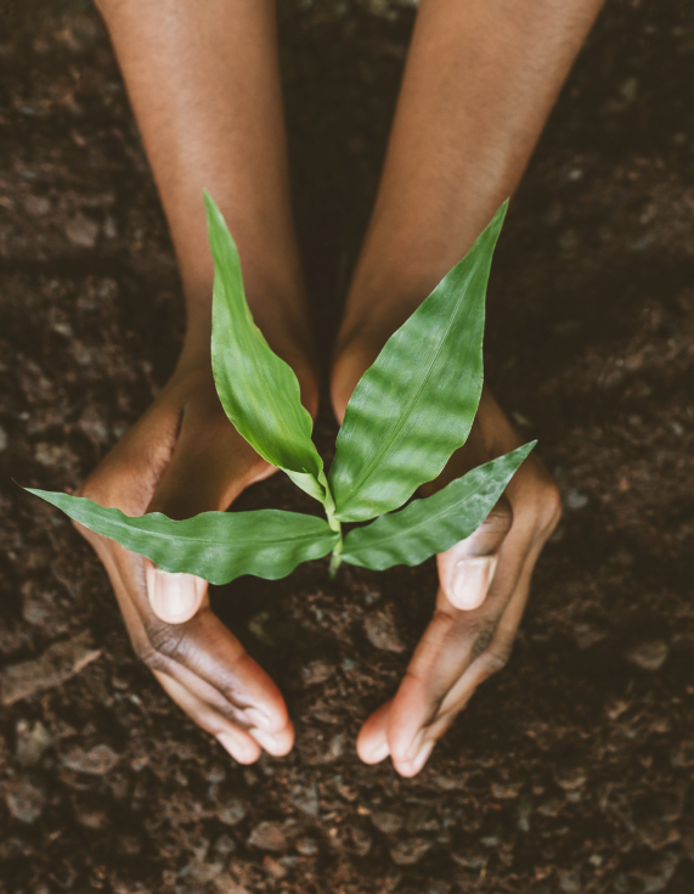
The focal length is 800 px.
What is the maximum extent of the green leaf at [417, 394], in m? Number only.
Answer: 0.150
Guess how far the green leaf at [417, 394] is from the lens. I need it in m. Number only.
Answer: 0.340
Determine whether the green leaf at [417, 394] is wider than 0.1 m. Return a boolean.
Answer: false
